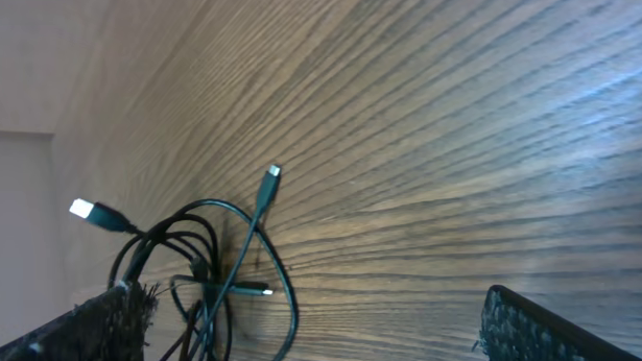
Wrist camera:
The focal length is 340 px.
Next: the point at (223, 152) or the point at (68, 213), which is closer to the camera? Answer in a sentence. Between the point at (223, 152) and the point at (68, 213), the one that comes first in depth is the point at (223, 152).
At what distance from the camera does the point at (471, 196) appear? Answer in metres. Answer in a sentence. The z-distance from the camera to the point at (471, 196) is 0.151 m.
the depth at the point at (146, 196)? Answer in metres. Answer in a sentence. Along the camera's viewing axis, the point at (146, 196) is 0.418 m out.
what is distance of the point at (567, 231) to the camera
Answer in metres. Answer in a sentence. In this image, the depth of the point at (567, 231) is roughly 0.127 m.
